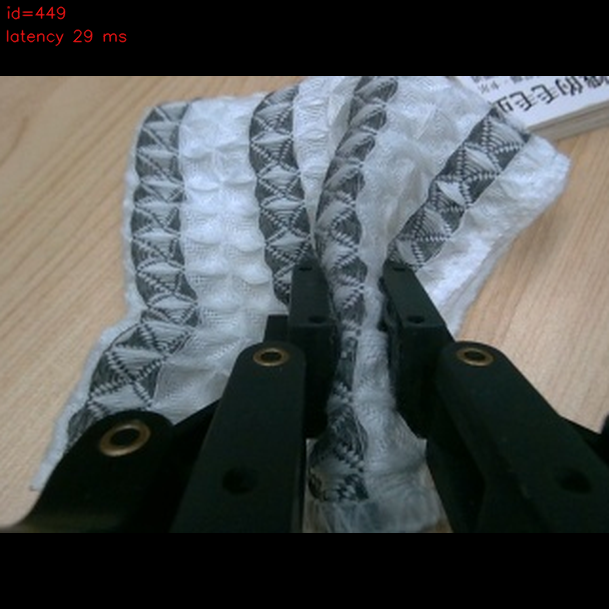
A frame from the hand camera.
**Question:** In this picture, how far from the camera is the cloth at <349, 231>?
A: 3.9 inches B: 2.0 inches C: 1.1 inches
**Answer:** A

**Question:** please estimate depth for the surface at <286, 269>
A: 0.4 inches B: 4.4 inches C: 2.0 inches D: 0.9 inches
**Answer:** B

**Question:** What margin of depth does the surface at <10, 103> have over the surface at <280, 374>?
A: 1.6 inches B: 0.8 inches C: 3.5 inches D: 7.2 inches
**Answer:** C

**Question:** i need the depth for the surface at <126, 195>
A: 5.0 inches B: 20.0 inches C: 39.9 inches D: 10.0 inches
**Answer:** A

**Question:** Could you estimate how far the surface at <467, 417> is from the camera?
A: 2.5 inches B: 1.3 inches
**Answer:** A

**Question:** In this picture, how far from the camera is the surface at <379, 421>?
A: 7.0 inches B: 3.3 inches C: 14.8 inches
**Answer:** B

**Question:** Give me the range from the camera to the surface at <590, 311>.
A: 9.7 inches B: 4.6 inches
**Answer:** B

